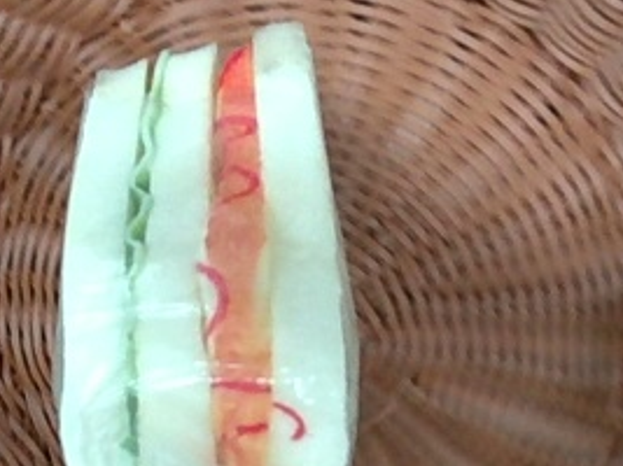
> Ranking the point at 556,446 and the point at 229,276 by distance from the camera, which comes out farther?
The point at 556,446.
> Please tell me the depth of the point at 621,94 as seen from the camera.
26.1 centimetres.
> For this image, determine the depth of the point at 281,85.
18.1 centimetres.
